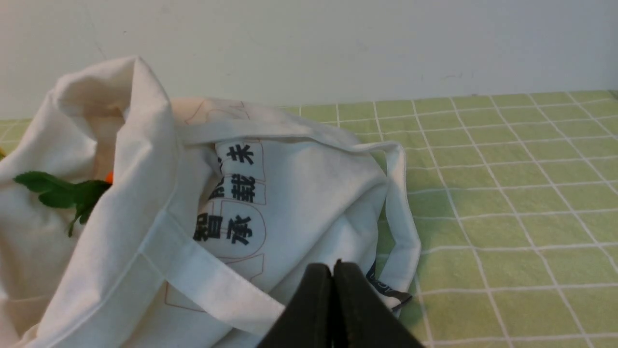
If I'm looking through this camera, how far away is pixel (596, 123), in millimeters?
In this image, the depth of pixel (596, 123) is roughly 514 millimeters.
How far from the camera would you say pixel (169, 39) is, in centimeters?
Relative to the camera, pixel (169, 39) sits at a depth of 53.5 centimeters.
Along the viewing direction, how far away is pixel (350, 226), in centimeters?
In camera coordinates, pixel (350, 226) has a depth of 33.9 centimeters.
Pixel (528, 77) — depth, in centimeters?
Along the camera's viewing axis, pixel (528, 77) is 56.0 centimeters out.
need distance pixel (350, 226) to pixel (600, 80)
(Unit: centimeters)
Measured in 3D, the distance from pixel (350, 226) to pixel (600, 80) is 43.8 centimeters.
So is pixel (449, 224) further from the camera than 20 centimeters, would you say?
yes
